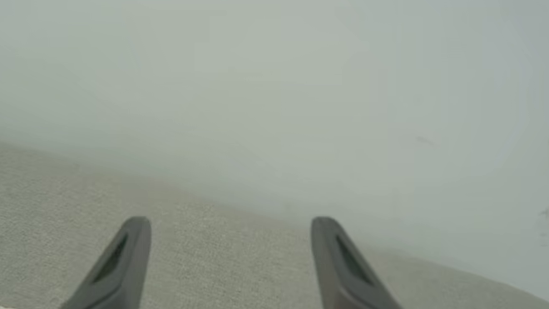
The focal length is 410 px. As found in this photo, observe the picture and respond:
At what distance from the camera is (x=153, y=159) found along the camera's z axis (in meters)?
0.661

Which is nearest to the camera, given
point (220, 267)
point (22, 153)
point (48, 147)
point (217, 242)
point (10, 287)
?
point (10, 287)

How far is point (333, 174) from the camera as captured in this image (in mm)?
616

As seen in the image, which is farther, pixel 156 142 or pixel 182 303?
pixel 156 142

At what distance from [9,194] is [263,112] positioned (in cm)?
34.6

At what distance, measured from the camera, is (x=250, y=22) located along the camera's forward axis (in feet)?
1.815

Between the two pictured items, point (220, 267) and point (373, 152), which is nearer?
point (220, 267)

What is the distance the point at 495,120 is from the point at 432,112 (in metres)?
0.075

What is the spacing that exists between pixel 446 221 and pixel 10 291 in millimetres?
560

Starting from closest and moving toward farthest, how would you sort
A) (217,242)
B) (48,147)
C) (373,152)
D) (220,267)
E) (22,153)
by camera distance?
(220,267) → (217,242) → (22,153) → (373,152) → (48,147)

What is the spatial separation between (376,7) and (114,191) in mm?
376

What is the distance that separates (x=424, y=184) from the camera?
59.6 cm

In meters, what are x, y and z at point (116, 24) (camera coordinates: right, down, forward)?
(-0.227, -0.187, 0.584)

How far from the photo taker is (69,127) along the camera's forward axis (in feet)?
2.191

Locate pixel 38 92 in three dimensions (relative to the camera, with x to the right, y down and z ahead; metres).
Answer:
(-0.394, -0.105, 0.651)

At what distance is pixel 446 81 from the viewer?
54.0cm

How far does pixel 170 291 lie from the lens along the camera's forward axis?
0.999 ft

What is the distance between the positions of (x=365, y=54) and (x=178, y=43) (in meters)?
0.253

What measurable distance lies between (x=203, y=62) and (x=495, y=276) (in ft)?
1.770

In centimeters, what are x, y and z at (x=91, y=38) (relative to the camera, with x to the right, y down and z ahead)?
(-27.4, -17.3, 60.0)

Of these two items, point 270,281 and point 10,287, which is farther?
point 270,281

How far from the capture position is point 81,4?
58.2 centimetres

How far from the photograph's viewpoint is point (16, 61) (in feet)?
2.086
